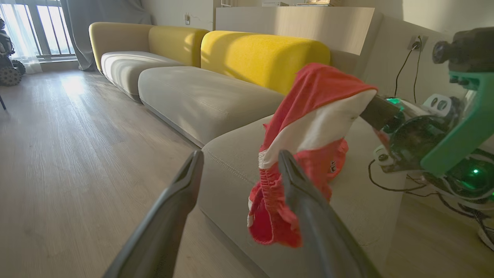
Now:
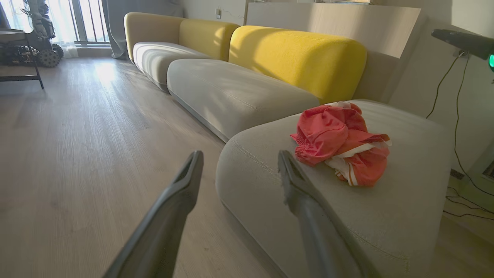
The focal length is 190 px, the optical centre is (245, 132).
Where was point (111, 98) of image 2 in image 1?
[80, 113]
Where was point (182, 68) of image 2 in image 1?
[153, 78]
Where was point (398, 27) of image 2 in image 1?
[355, 26]
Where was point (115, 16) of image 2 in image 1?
[80, 27]
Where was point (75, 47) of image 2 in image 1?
[37, 61]
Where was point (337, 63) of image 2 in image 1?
[303, 64]
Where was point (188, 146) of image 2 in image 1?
[166, 155]
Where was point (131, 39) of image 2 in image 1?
[98, 50]
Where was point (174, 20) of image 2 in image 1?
[142, 28]
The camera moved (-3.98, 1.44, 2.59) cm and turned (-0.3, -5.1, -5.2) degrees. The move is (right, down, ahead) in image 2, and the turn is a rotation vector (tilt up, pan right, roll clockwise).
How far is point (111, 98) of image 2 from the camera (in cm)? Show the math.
Match in image 1: (80, 113)
Lens distortion: small
Without the rotation = (80, 113) rotated by (0.3, 5.1, 5.2) degrees = (110, 100)
Disparity in y = 100 - 98 = 2 px, too small to triangulate
Depth by eye: about 153.6 cm
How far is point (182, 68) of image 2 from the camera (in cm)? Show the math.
Match in image 1: (153, 78)
Lens distortion: small
Without the rotation = (153, 78) rotated by (0.3, 5.1, 5.2) degrees = (178, 72)
Disparity in x = 178 - 182 = -4 px, too small to triangulate
Depth by eye: about 134.1 cm
